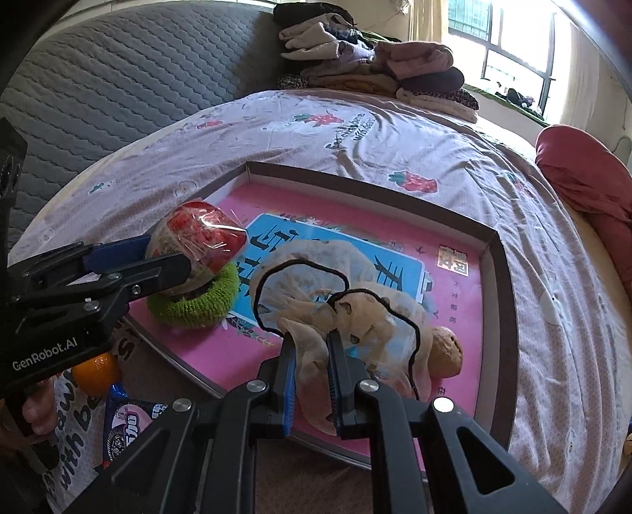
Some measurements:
Query: How far is the spot at pixel (x=492, y=215) from me, looking through this camera (centimetres)?
Result: ~26 centimeters
Query: the depth at the spot at pixel (x=266, y=459) (centimetres)?
Result: ~10 centimeters
Query: depth from camera for the spot at pixel (x=290, y=223)
Use centimetres.
Result: ~23 centimeters
Query: The spot at pixel (x=465, y=281) — depth (centimetres)?
Result: ~18 centimeters
Query: please estimate depth for the spot at pixel (x=410, y=153)
Use centimetres.
Result: ~36 centimeters
Query: Let me check the distance from the spot at pixel (x=410, y=153) to the spot at pixel (x=123, y=199). Use centimetres.
Result: ~49 centimeters
